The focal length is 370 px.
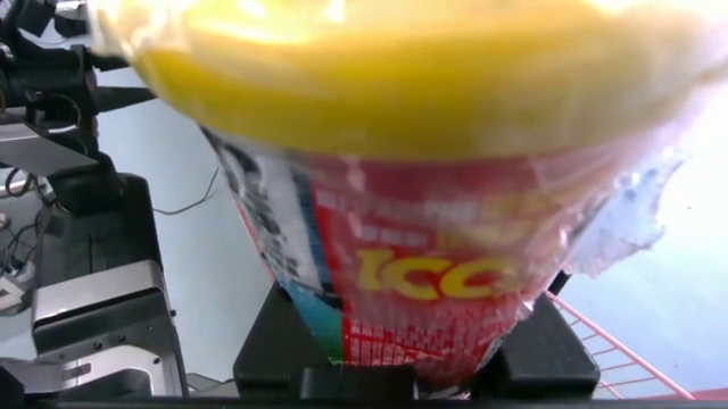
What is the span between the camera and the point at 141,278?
48.8 centimetres

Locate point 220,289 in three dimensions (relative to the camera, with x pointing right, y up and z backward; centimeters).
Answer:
(-54.7, -31.9, -143.1)

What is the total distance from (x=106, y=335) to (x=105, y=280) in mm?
75

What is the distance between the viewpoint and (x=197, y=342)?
1.296 meters

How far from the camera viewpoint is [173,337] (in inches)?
17.88

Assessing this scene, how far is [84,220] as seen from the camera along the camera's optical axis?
0.530 m

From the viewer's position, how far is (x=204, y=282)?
1.447 metres

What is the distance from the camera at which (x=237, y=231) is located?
1.592 meters

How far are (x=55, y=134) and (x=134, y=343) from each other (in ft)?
0.903

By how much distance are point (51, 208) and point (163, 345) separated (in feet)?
0.914

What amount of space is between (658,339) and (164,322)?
1.560m

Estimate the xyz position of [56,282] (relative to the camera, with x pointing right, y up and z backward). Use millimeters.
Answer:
(-384, -95, -465)

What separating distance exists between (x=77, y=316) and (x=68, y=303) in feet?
0.073

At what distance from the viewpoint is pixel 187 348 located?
49.88 inches

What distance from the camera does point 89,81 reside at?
1.543 feet

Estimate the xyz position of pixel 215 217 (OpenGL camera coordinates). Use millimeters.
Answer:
(-648, -50, -1642)

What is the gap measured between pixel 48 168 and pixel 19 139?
0.167 feet

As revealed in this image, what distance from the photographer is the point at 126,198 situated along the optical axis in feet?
1.884
